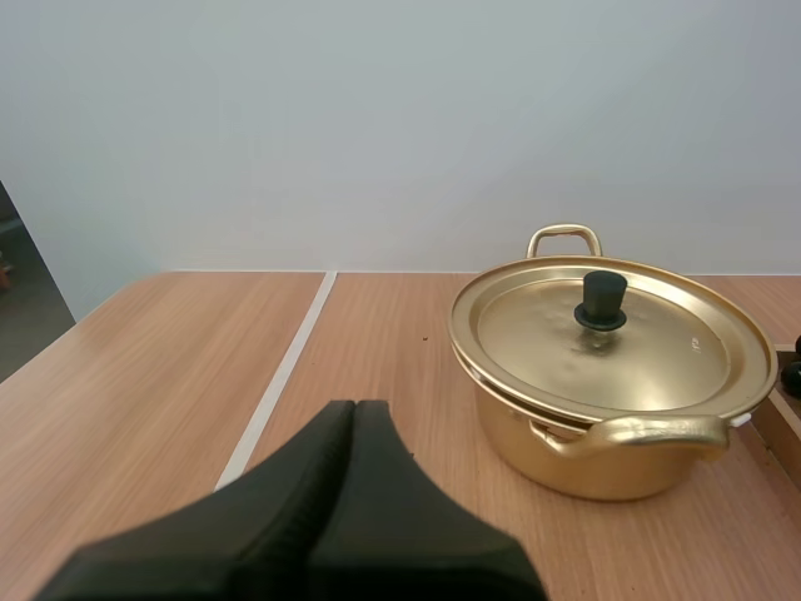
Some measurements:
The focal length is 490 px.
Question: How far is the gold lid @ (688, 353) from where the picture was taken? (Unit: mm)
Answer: The gold lid @ (688, 353) has a depth from the camera of 251 mm.

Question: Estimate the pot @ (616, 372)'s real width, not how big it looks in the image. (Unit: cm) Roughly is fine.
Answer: The pot @ (616, 372) has a width of 16 cm.

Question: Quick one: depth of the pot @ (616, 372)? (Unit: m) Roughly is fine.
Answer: The depth of the pot @ (616, 372) is 0.24 m.

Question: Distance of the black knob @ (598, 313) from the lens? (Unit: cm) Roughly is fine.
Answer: The depth of the black knob @ (598, 313) is 27 cm.

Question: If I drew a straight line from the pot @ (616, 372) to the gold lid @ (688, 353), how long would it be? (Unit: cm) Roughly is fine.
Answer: Straight-line distance, the pot @ (616, 372) to the gold lid @ (688, 353): 5 cm.

